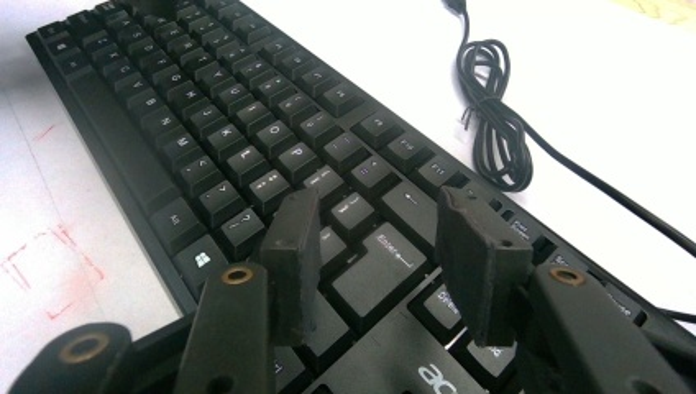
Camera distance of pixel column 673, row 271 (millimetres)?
149

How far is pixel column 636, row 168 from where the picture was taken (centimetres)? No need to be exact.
18

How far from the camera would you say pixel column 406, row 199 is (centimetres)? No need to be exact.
15

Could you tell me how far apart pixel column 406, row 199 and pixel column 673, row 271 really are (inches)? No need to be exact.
5

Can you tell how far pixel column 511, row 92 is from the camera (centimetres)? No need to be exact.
22

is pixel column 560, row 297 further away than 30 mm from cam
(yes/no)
Yes

